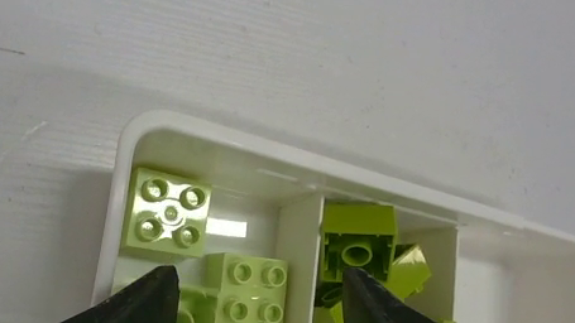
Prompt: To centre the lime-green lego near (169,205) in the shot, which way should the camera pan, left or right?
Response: left

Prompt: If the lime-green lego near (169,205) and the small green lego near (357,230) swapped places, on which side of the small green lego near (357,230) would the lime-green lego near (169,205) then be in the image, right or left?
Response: right

